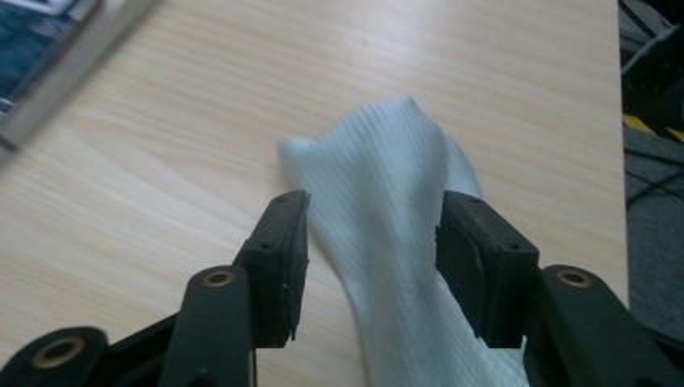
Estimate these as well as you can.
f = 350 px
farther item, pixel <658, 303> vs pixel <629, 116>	Pixel <629, 116>.
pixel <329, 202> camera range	15 cm.
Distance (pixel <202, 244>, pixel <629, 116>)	143 cm.
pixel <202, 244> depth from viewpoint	15 cm.
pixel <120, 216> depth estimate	15 cm.
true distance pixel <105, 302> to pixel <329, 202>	10 cm.
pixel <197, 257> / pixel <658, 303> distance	114 cm.
